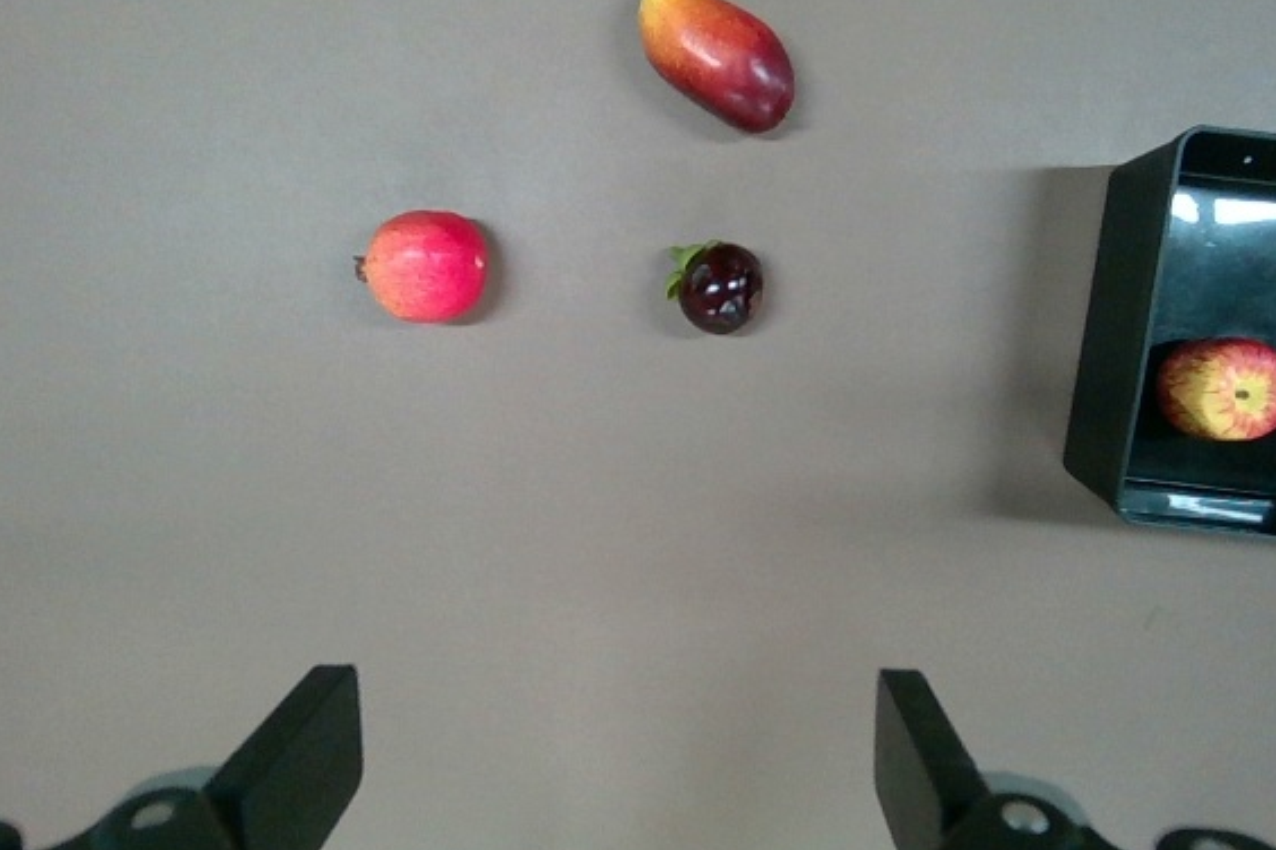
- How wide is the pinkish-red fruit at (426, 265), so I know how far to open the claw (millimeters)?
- Around 89 mm across.
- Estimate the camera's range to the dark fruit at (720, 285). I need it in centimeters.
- 57.4 cm, roughly.
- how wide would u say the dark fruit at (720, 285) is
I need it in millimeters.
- Close to 55 mm.
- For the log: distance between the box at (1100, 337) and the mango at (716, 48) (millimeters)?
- 324 mm
